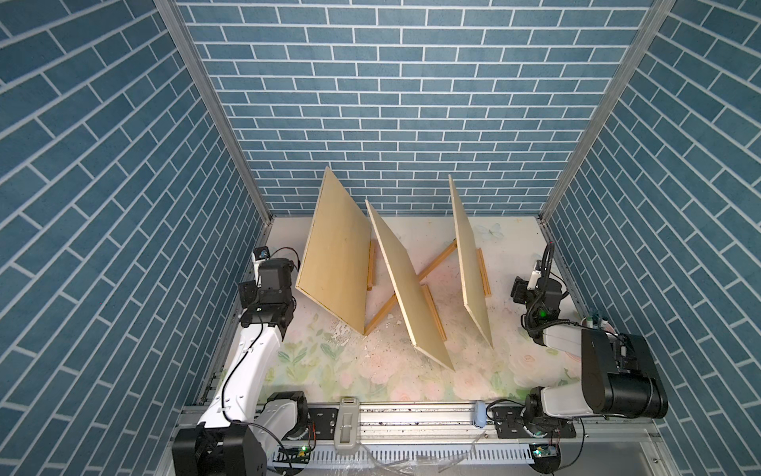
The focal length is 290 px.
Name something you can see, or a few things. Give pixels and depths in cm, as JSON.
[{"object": "middle wooden easel", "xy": [369, 283], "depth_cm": 96.6}]
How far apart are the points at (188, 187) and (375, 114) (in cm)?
57.6
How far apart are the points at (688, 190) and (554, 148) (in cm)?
45.0
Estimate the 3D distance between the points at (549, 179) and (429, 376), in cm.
86.1
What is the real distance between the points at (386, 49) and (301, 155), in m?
0.46
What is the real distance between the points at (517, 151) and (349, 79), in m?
0.61
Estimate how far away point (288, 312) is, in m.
0.59
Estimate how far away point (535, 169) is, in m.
1.10
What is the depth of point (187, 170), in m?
0.80
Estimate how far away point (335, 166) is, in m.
1.08
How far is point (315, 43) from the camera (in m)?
0.78
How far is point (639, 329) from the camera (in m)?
0.79
